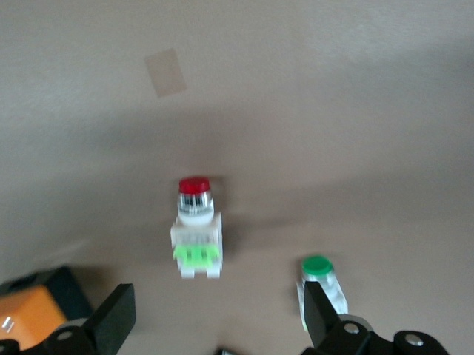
For the red button located at (197, 230) to get to the orange box located at (29, 313), it must be dragged across the image to the left.
Vertical direction of the orange box located at (29, 313) from the red button located at (197, 230) in the frame: down
